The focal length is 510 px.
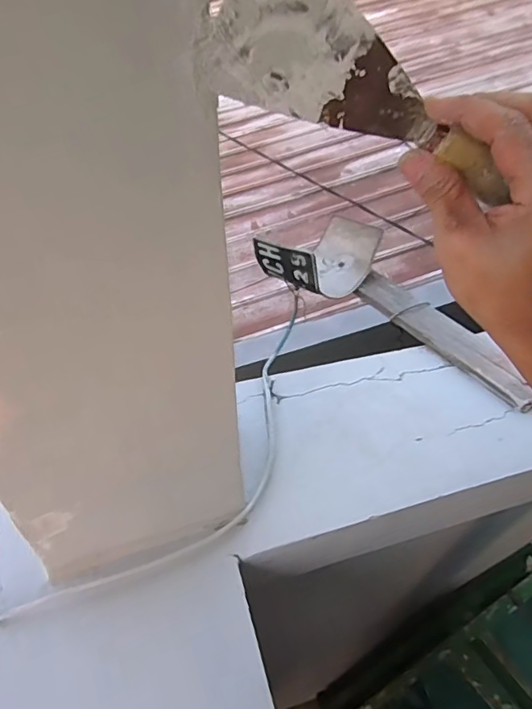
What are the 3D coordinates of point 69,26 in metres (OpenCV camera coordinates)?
(-0.088, -0.146, 0.225)

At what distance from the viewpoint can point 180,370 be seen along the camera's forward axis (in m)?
0.371

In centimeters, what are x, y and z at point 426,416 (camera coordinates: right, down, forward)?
(20.1, 7.7, 62.6)

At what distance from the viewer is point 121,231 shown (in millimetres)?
291

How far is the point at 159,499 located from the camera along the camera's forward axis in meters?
0.473

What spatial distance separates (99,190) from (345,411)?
435 millimetres

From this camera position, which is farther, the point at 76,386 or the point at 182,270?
the point at 76,386

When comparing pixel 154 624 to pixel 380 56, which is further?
pixel 154 624

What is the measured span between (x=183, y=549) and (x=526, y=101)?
1.526ft

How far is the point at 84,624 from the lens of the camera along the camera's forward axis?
0.457 meters

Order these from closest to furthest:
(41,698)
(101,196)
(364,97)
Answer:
(364,97) < (101,196) < (41,698)

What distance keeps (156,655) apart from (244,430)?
0.782 ft

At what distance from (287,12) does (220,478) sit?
37.6 cm

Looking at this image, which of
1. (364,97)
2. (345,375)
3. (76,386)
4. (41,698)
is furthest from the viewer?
(345,375)

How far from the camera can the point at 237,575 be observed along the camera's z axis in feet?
1.605

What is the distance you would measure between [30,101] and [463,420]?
1.817 ft

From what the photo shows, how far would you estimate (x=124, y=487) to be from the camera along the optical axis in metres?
0.450

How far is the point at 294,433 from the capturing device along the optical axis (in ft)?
1.976

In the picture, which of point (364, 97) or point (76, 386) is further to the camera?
point (76, 386)

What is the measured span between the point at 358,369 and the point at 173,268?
1.362 feet

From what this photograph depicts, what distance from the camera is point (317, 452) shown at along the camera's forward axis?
0.590 m

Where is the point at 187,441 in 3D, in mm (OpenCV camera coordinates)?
(-67, 75, 435)

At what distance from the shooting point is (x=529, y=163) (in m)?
0.216
